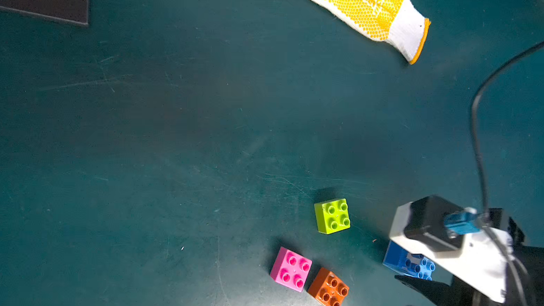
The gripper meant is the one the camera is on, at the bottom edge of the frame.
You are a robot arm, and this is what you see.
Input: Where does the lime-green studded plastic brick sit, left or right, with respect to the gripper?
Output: Right.
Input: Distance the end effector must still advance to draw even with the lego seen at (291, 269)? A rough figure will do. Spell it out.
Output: Ten centimetres.
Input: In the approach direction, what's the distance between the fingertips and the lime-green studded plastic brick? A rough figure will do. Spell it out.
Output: Fourteen centimetres.
